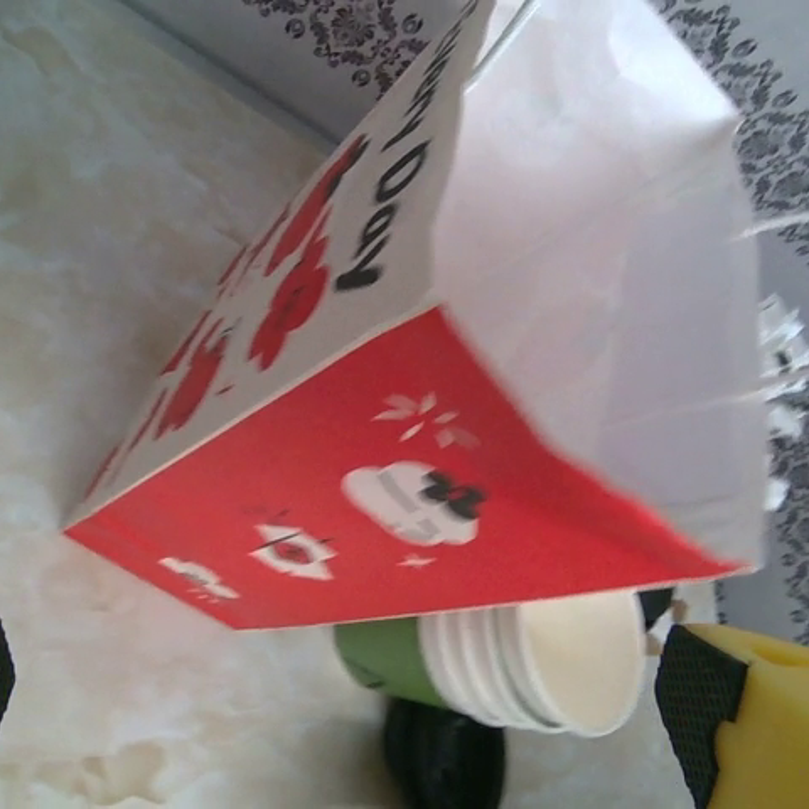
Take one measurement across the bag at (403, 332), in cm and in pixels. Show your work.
Physical size ≈ 16.6 cm
Opposite edges: (379, 106), (434, 608)
Size in pixels = √((434 − 379)² + (608 − 106)²) = 505 px
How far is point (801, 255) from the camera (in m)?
0.609
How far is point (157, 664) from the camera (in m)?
0.331
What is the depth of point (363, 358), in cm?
13.4
